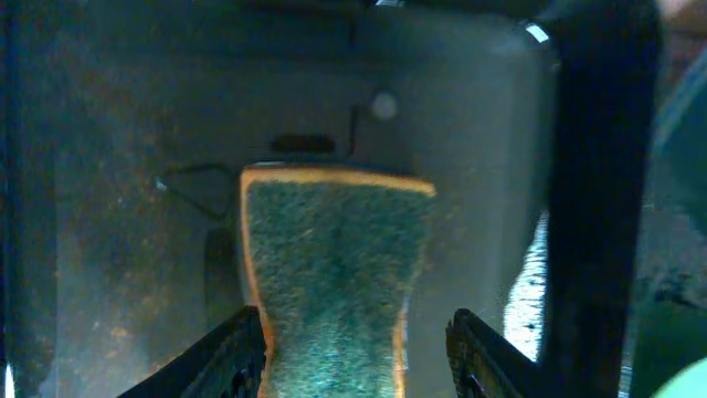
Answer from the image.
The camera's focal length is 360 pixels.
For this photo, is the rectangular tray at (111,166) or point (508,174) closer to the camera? rectangular tray at (111,166)
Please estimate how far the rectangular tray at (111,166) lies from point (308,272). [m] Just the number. 0.071
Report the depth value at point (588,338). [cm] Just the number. 11.9
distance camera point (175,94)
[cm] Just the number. 11.0
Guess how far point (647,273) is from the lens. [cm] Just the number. 15.1
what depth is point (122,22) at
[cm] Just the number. 10.6
